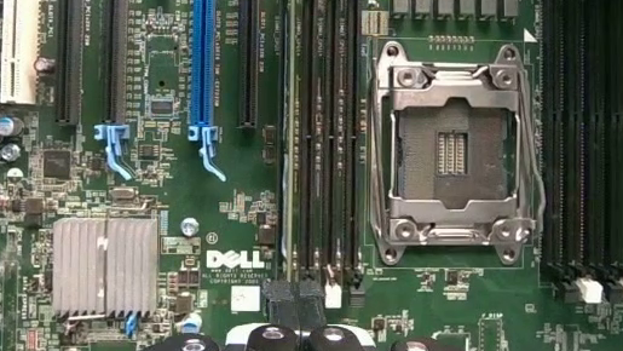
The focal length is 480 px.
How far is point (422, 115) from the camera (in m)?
0.222
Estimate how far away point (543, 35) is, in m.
0.228
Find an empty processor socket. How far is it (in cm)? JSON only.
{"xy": [453, 142], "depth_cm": 22.4}
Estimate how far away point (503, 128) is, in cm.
22.4
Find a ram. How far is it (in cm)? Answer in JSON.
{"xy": [289, 114], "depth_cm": 19.8}
